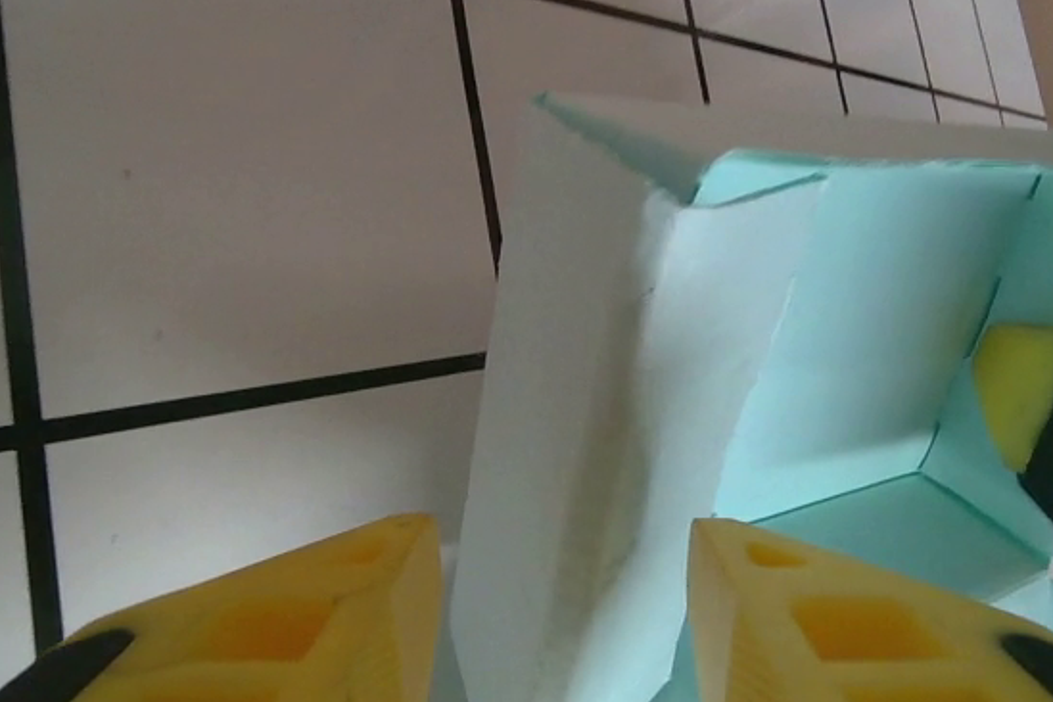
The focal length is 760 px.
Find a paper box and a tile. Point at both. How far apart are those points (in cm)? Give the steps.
Paper box: at (745, 302), depth ≈ 9.8 cm
Tile: at (252, 181), depth ≈ 15.2 cm
Gap across the image ≈ 8.8 cm
Depth gap = 15.2 − 9.8 = 5.4 cm
Total distance = √(gap across the image² + depth gap²) = √(8.8² + 5.4²) = 10.3 cm
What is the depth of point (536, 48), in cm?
21.1
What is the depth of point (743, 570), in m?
0.076
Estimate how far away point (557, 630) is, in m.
0.103
